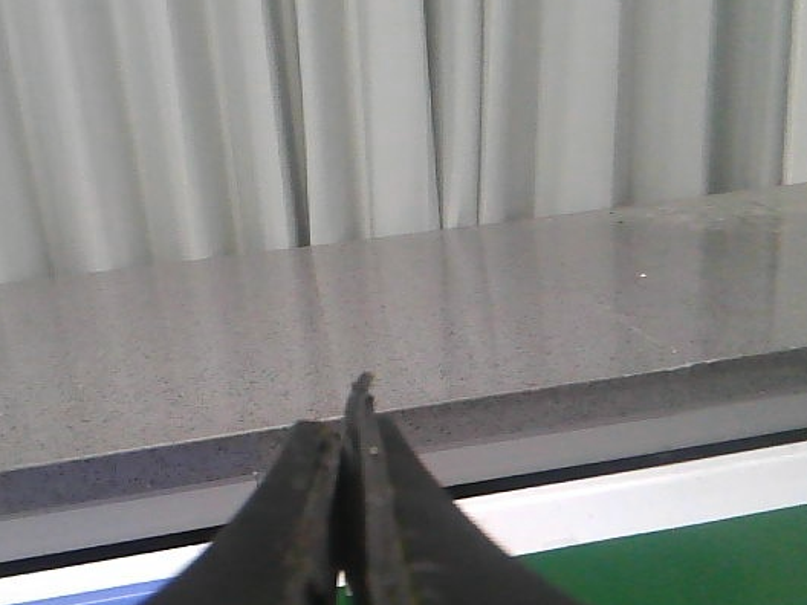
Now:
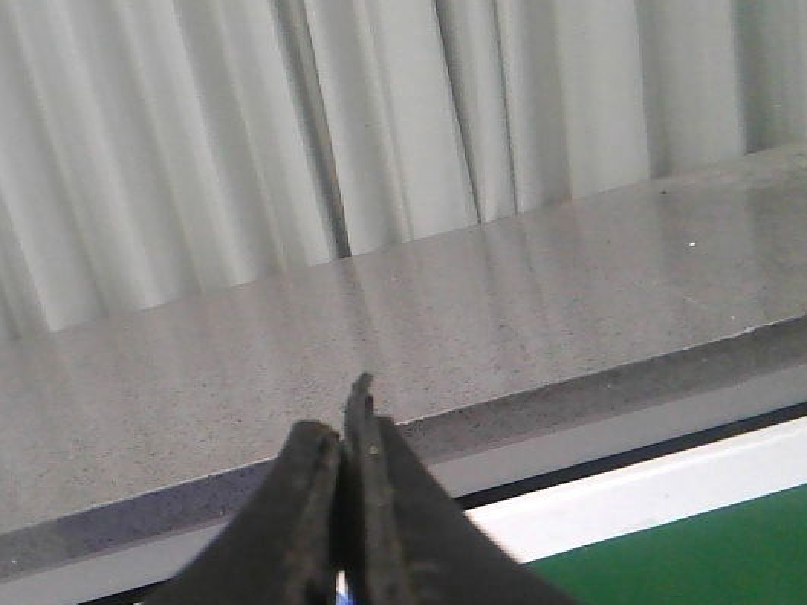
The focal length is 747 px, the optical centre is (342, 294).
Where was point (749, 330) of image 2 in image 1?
[688, 365]
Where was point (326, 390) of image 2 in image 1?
[271, 376]
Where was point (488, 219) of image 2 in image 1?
[449, 226]
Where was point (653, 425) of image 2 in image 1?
[585, 446]
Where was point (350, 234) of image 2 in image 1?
[312, 224]
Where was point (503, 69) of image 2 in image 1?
[483, 81]
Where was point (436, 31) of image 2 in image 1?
[422, 33]
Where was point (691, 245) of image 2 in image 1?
[642, 276]
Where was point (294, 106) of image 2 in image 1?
[271, 87]
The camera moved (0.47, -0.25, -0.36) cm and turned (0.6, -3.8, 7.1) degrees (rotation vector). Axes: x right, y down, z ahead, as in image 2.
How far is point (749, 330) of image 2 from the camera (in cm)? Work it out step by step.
Match in image 1: (688, 365)
Lens distortion: small
Without the rotation = (688, 365) rotated by (-0.6, 3.8, -7.1) degrees = (757, 327)
Parallax in x = 757 - 749 = 8 px, too small to triangulate
Depth ≈ 62.8 cm
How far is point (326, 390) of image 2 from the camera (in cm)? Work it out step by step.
Match in image 1: (271, 376)
Lens distortion: small
Without the rotation = (271, 376) rotated by (-0.6, 3.8, -7.1) degrees = (332, 389)
Parallax in x = 332 - 326 = 6 px, too small to triangulate
Depth ≈ 72.4 cm
